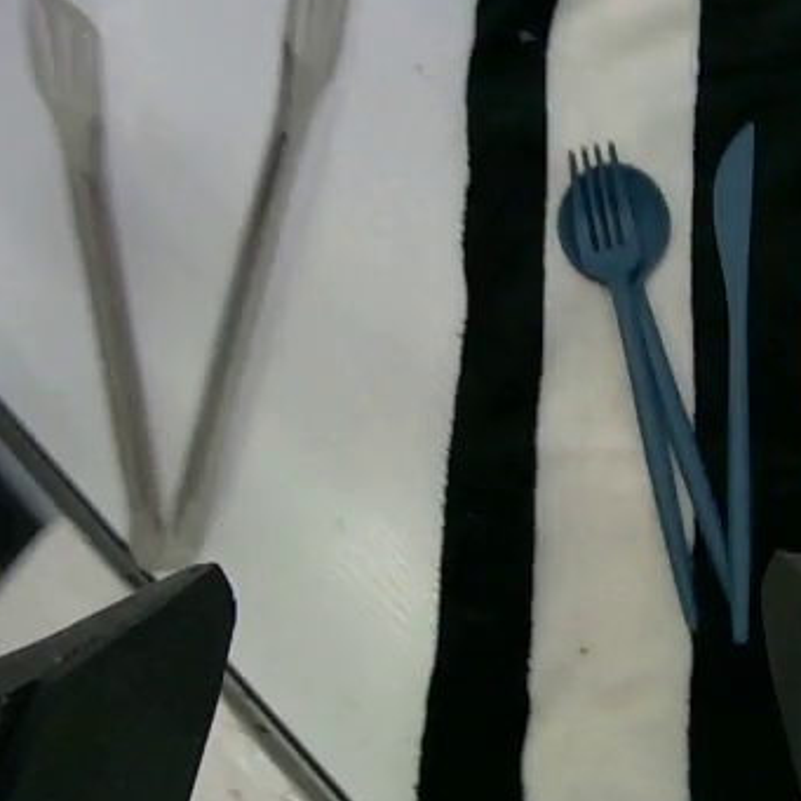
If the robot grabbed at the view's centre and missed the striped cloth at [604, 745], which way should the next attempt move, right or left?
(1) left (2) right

(2) right

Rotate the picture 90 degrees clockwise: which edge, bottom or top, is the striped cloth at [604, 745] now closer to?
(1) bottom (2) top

(1) bottom

